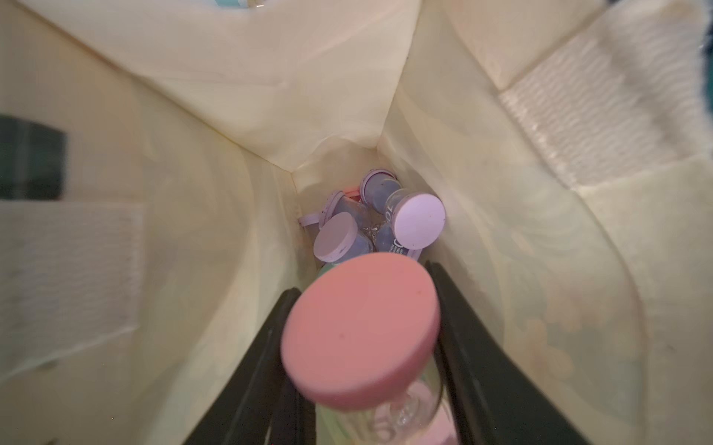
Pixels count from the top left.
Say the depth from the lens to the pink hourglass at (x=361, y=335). 0.074 meters
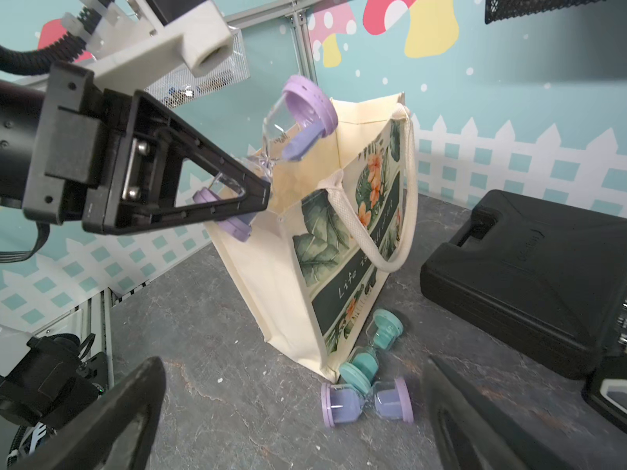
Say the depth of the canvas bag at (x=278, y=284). 0.288 meters
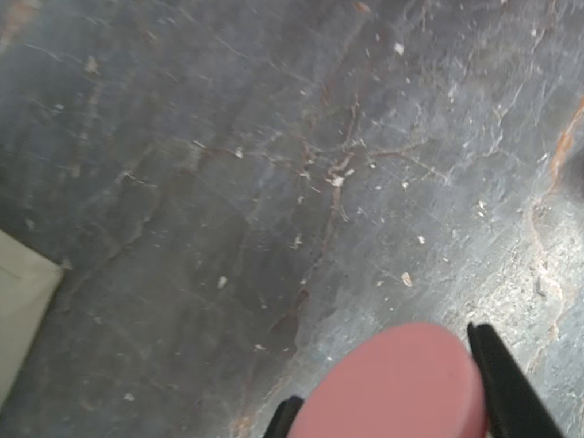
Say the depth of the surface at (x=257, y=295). 0.184 meters
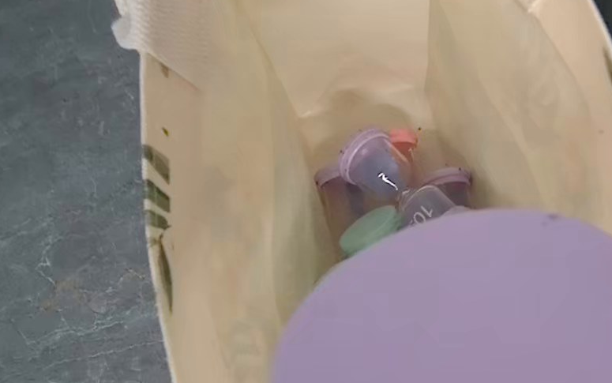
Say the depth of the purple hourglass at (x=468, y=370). 0.064 meters
